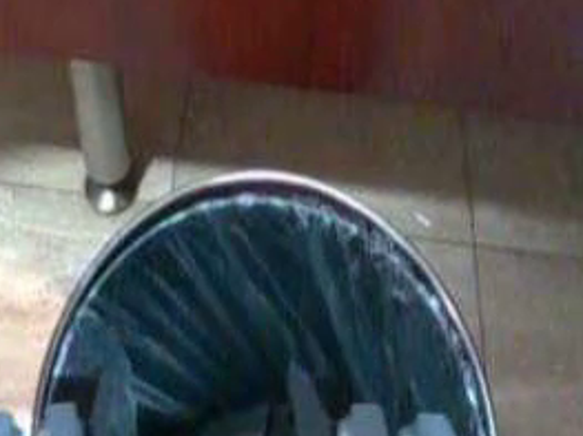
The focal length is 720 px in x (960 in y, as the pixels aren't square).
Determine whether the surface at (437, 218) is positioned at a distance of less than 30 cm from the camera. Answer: No
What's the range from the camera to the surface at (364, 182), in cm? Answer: 77.1 cm
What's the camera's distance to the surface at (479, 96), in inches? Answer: 21.4 in
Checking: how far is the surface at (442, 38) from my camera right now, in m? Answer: 0.512 m
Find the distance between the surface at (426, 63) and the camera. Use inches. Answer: 20.7 in
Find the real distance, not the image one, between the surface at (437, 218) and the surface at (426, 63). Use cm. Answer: 24.9 cm
